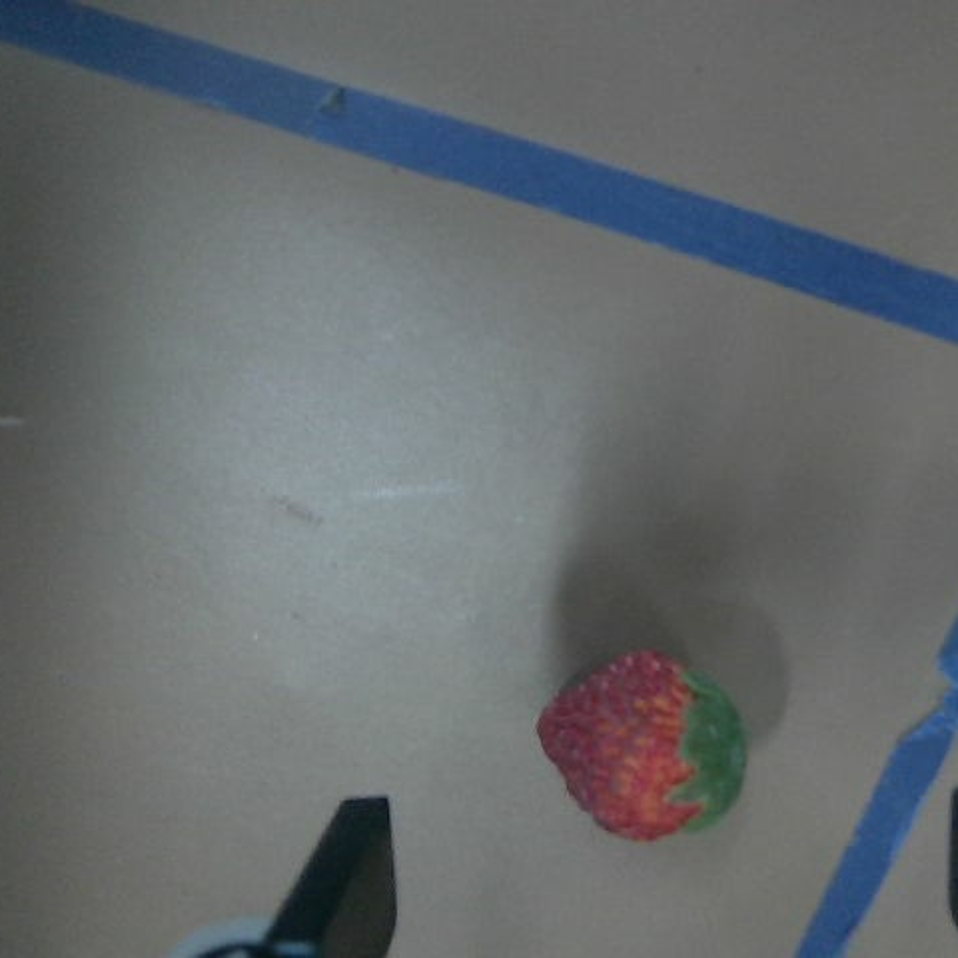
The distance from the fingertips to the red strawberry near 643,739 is 18 mm.
